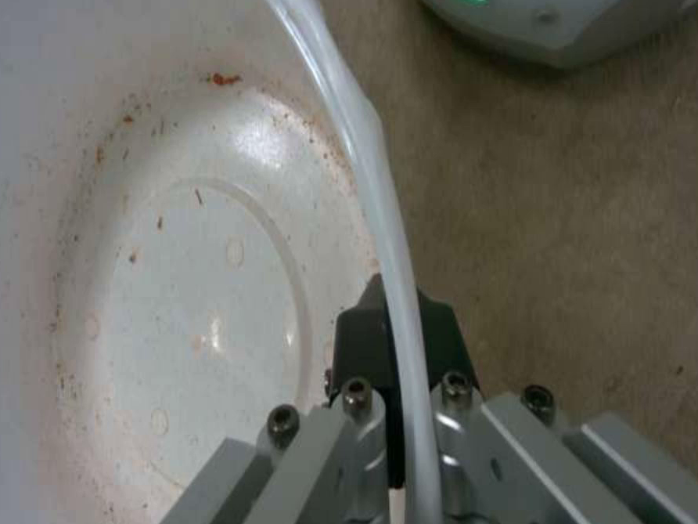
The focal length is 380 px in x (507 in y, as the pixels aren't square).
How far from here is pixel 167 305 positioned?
0.20 meters

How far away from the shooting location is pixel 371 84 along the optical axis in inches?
31.88

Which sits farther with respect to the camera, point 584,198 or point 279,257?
point 584,198

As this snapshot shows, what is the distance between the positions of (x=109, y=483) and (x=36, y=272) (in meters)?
0.09

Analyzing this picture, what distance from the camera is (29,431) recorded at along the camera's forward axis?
194 millimetres

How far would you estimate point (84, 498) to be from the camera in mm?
197

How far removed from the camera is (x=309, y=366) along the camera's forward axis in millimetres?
184

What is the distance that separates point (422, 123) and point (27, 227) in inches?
26.08

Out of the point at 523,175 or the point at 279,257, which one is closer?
the point at 279,257

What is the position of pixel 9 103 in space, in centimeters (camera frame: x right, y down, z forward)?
(-15.4, -5.4, 17.5)

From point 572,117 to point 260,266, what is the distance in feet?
1.99

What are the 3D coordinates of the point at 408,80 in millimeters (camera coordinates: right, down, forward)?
(118, -270, 752)

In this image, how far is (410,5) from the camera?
0.74 m

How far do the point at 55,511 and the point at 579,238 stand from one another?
0.68 metres

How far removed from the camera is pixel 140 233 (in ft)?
0.67

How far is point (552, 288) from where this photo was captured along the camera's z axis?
63.2 cm

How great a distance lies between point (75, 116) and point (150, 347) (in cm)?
9.3

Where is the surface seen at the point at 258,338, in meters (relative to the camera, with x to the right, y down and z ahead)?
(-0.044, 0.028, 0.189)

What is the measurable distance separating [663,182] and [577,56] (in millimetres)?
193

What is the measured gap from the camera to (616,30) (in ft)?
1.58
